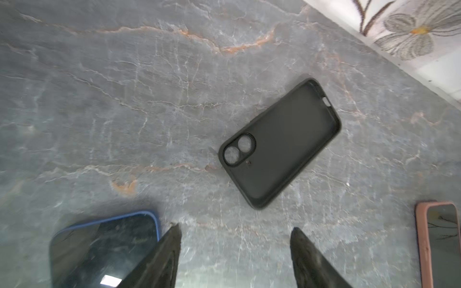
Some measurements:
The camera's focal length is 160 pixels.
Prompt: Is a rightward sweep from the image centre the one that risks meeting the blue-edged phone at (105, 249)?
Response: no

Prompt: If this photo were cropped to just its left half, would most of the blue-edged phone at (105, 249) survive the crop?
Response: yes

